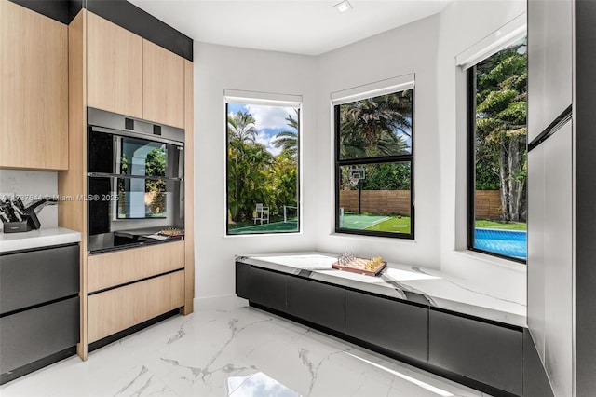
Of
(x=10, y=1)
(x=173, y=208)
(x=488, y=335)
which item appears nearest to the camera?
(x=488, y=335)

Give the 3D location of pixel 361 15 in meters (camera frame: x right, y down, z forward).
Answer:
(0.57, -1.63, 2.73)

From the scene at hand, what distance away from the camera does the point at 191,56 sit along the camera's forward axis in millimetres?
3117

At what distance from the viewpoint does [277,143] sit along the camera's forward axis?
3525 mm

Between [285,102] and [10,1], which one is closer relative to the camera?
[10,1]

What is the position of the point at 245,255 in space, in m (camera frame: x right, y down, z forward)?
(-0.56, 0.61, 3.25)

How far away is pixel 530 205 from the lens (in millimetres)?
1353

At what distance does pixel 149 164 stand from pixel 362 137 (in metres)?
2.11

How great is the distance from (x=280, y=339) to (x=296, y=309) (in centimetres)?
29

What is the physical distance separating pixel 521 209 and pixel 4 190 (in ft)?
12.3

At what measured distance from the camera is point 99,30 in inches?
91.4

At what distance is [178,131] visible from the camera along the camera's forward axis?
2949 mm

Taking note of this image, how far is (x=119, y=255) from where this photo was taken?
248 centimetres

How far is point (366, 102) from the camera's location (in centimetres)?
323

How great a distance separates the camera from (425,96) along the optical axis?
2.75 m

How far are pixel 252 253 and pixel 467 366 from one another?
219 cm

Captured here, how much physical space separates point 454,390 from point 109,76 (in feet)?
10.8

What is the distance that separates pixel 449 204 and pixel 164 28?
3.00m

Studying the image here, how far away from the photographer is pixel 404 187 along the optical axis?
3000 mm

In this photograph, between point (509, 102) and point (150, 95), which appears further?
point (150, 95)

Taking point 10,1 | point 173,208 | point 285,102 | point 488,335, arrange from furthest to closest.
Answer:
1. point 285,102
2. point 173,208
3. point 10,1
4. point 488,335

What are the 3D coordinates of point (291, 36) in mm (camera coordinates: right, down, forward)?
(-71, -1632, 3098)
